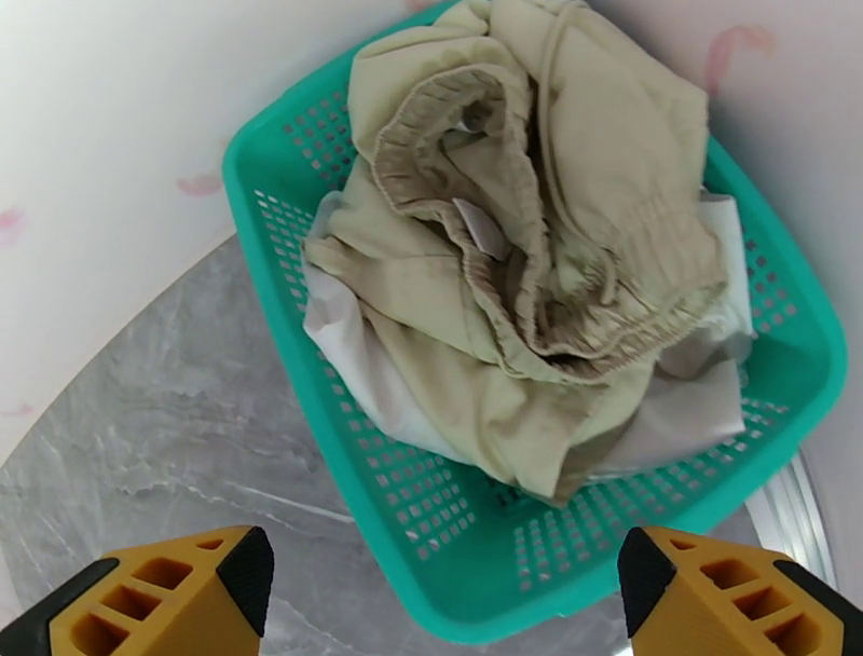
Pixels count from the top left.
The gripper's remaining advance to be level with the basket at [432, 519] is 3.9 in.
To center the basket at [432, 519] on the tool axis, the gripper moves 0.4 in to the left and 4.3 in down.
